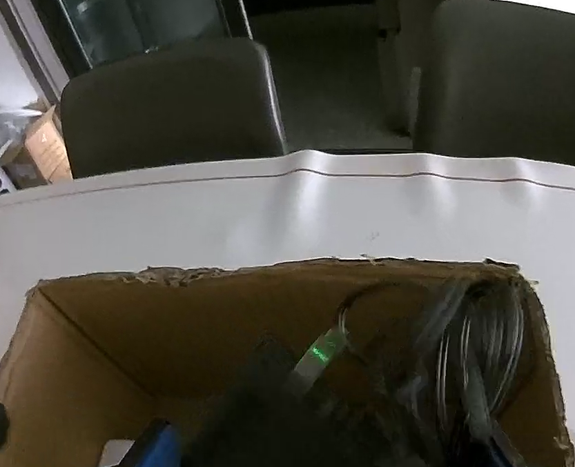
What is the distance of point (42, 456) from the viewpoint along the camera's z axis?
0.176m

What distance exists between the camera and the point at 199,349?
0.228 m

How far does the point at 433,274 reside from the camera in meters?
0.154

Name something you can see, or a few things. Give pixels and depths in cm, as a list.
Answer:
- black power adapter (307, 463): 9.0 cm
- box (93, 339): 23.7 cm

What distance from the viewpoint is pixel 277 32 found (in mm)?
2719

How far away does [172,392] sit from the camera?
0.926 feet

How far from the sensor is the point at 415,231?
36.9 centimetres

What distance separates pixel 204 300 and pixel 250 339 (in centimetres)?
3.5

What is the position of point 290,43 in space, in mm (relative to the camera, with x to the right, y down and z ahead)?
(-1, -1227, 2537)

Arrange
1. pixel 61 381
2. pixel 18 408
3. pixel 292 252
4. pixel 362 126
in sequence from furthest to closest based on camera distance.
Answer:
pixel 362 126 → pixel 292 252 → pixel 61 381 → pixel 18 408

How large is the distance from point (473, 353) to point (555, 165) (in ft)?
1.287

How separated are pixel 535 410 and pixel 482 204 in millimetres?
286

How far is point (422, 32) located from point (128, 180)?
1.179 m

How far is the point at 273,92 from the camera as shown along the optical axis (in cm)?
49.2

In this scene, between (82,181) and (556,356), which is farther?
(82,181)

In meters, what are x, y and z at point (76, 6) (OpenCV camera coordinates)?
(-0.791, -0.886, 1.295)

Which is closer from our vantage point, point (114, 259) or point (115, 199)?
point (114, 259)

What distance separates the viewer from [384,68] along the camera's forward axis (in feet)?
4.786
